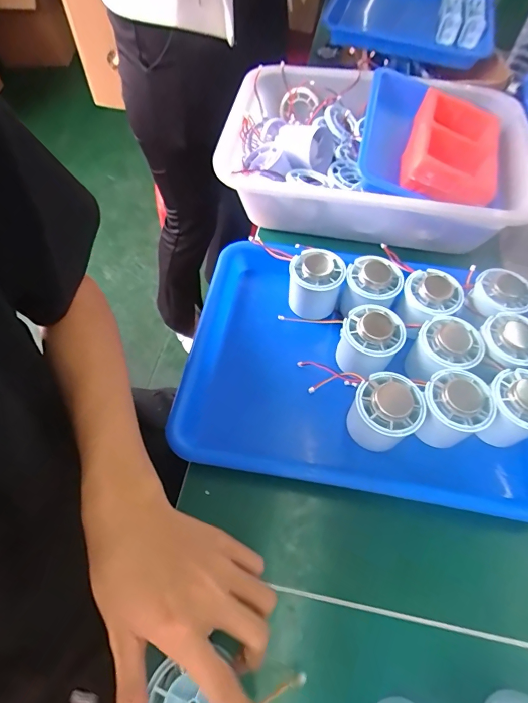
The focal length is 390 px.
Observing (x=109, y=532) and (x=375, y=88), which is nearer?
(x=109, y=532)

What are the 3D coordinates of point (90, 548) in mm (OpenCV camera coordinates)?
(-107, 122, 240)

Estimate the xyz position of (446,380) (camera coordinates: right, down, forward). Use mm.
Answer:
(154, 25, 327)

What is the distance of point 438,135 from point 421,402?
12.35 inches

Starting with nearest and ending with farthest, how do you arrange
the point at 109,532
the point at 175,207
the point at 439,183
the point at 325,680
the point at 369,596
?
the point at 109,532 < the point at 369,596 < the point at 325,680 < the point at 439,183 < the point at 175,207

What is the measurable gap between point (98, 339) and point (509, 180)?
0.55 meters

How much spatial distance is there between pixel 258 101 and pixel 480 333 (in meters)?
0.41

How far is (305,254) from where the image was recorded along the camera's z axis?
0.39 metres

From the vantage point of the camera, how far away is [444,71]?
0.54 metres

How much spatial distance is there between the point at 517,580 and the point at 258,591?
215 millimetres

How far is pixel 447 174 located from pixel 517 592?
39.3 centimetres

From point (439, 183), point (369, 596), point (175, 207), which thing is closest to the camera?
point (369, 596)

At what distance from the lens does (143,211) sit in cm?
157.1

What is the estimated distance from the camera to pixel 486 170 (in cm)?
44.6

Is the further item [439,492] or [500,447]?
[500,447]

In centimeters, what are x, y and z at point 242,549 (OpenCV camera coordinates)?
(-1.5, 13.3, 26.1)

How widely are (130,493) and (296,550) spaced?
0.14 m

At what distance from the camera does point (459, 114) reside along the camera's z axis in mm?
460

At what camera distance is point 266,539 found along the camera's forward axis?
12.30 inches

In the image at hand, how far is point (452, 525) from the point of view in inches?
13.11

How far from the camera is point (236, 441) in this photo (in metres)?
0.33

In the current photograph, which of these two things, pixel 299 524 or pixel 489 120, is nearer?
pixel 299 524

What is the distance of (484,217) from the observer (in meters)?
0.39
